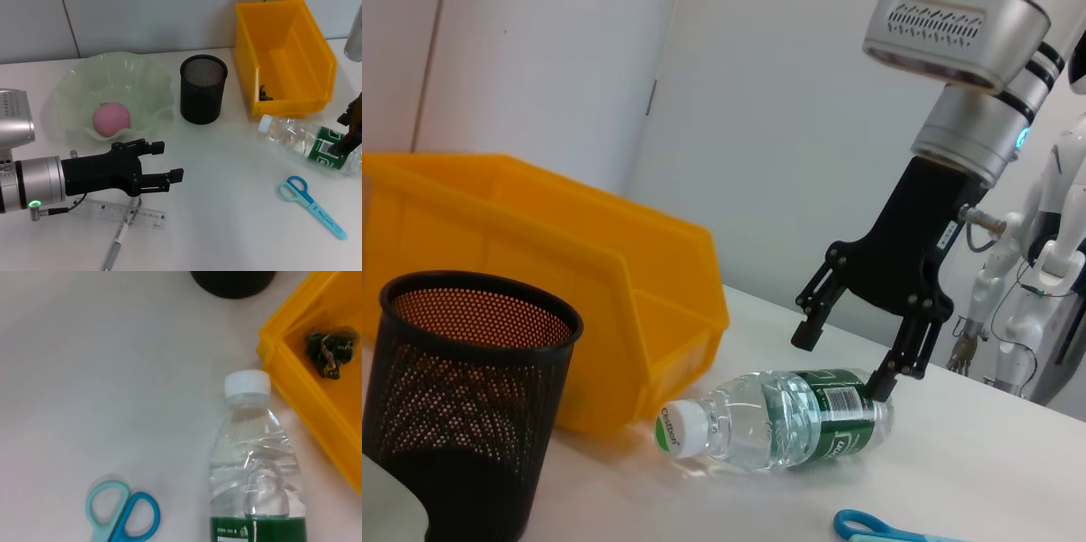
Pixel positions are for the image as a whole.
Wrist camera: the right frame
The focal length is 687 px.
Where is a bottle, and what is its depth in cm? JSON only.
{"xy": [774, 421], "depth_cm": 41.7}
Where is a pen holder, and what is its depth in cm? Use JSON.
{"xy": [464, 395], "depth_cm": 27.1}
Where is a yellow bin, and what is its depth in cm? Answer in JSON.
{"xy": [533, 260], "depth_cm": 38.8}
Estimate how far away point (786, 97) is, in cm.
81.9
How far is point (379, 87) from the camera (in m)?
0.436
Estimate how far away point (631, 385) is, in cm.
37.7
